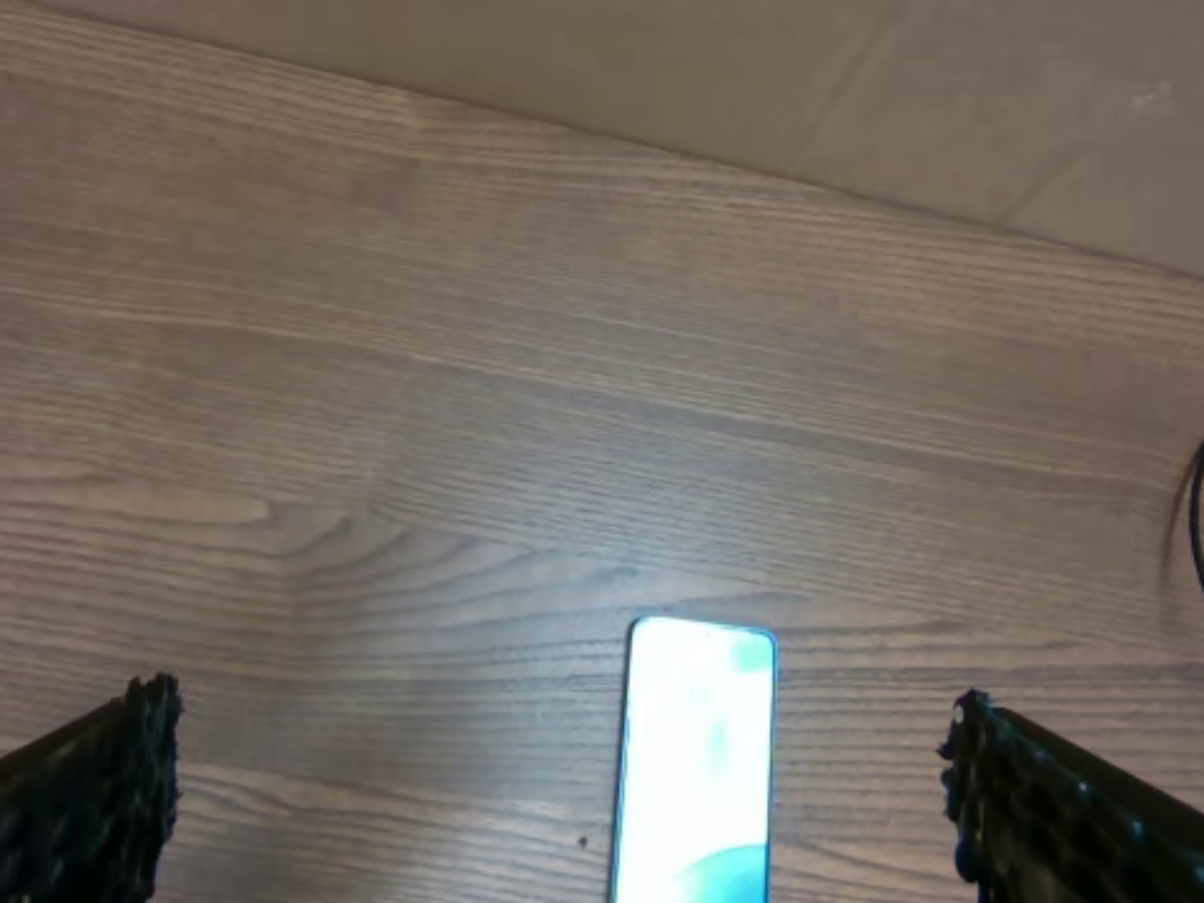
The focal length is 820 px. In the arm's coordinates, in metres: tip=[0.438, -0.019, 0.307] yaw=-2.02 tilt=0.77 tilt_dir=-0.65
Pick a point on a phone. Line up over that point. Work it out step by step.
Phone: pixel (701, 668)
Spot straight below the gripper: (444, 709)
Gap right in the picture: about 0.124 m
Gap up in the picture: about 0.021 m
Picture right, in the arm's axes = (cos(yaw), sin(yaw)) = (cos(-2.02), sin(-2.02)) = (-0.434, -0.901)
Picture up, in the arm's axes = (-sin(yaw), cos(yaw)) = (0.901, -0.434)
Move = gap right * picture right + gap up * picture up = 0.124 * (-0.434, -0.901) + 0.021 * (0.901, -0.434) = (-0.035, -0.121) m
Goal = tip + move = (0.438, -0.019) + (-0.035, -0.121) = (0.403, -0.140) m
Length of the move = sqrt((-0.035)^2 + (-0.121)^2) = 0.126 m
Lined up already (within 0.02 m)? 0.126 >= 0.02, so no
